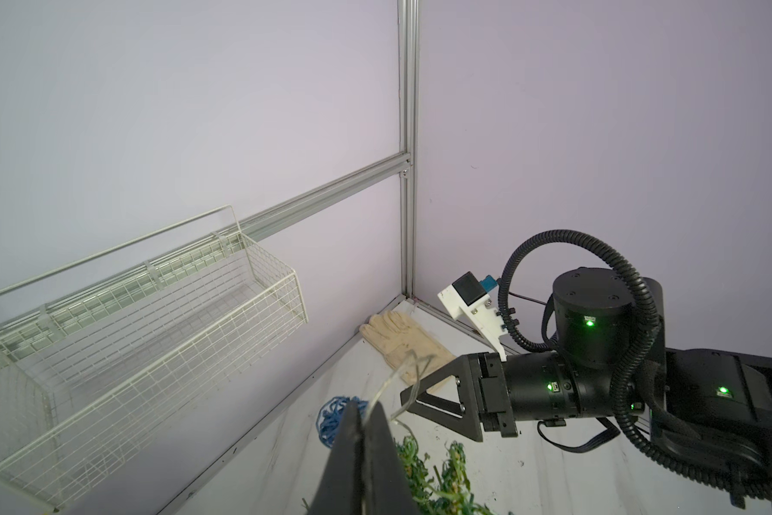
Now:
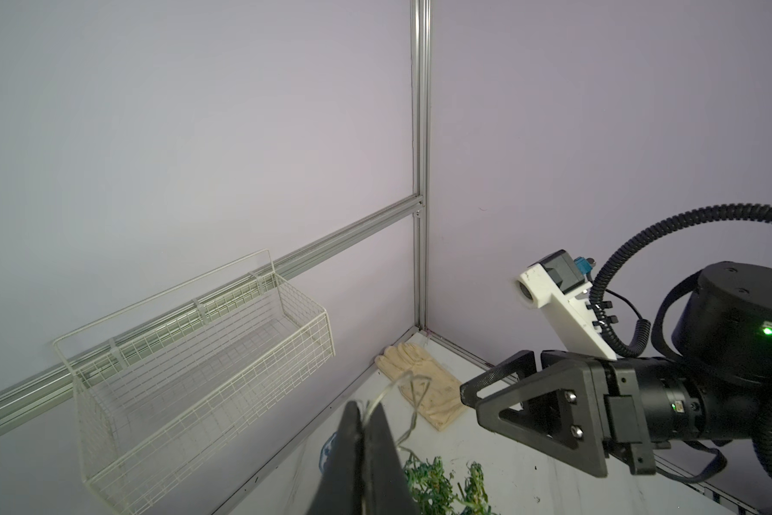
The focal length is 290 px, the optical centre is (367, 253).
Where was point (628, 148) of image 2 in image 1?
[637, 90]
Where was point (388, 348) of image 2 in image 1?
[373, 316]
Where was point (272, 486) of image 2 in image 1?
[251, 457]
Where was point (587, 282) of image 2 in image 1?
moved
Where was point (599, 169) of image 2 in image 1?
[604, 115]
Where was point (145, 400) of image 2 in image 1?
[95, 373]
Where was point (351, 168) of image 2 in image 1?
[328, 116]
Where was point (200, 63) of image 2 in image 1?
out of view
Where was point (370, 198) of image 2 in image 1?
[351, 153]
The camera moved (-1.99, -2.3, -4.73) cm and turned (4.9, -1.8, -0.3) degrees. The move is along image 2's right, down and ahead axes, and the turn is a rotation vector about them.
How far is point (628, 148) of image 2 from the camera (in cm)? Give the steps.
In image 1: (637, 90)
Lens distortion: small, but non-square pixels can throw off triangulation
Estimated depth ≈ 45.8 cm
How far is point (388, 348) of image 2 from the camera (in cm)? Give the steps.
In image 1: (373, 316)
Lens distortion: small
Corrected for the turn = (373, 316) rotated by (-4.9, 1.8, 0.3) degrees = (382, 343)
Shift in x = 382 - 388 = -6 px, too small to triangulate
Estimated depth ≈ 83.5 cm
